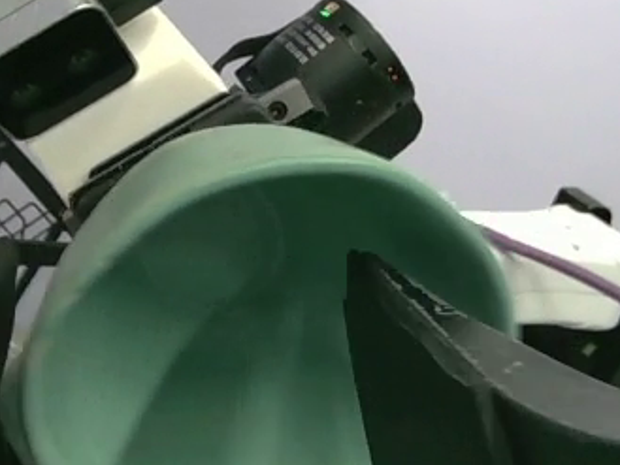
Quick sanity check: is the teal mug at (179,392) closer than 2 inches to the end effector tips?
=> Yep
